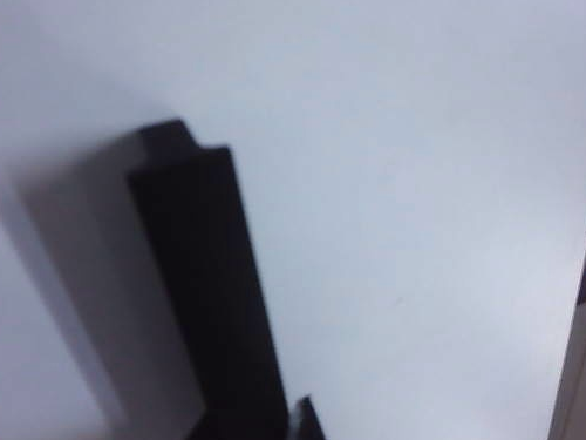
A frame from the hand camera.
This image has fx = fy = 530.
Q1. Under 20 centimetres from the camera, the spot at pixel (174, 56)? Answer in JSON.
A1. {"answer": true}

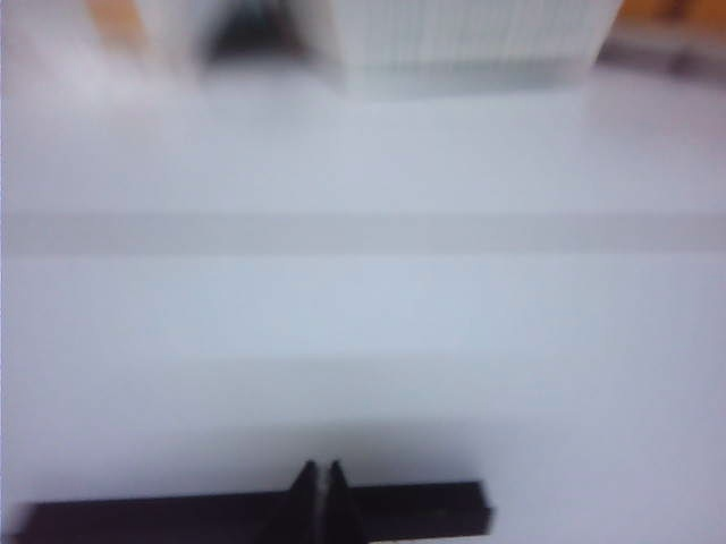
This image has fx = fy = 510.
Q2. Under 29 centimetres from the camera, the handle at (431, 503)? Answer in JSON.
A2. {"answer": true}

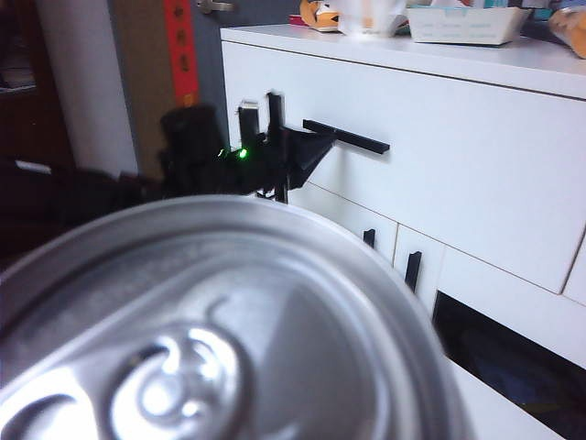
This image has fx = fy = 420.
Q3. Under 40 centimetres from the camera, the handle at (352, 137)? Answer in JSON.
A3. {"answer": false}

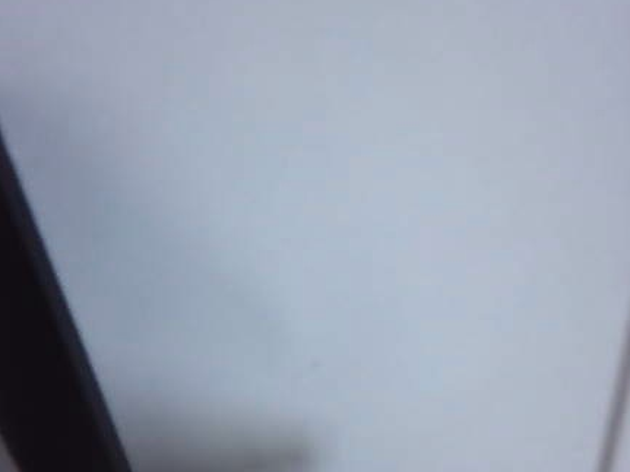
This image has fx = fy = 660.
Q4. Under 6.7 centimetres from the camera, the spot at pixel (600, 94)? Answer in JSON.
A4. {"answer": false}

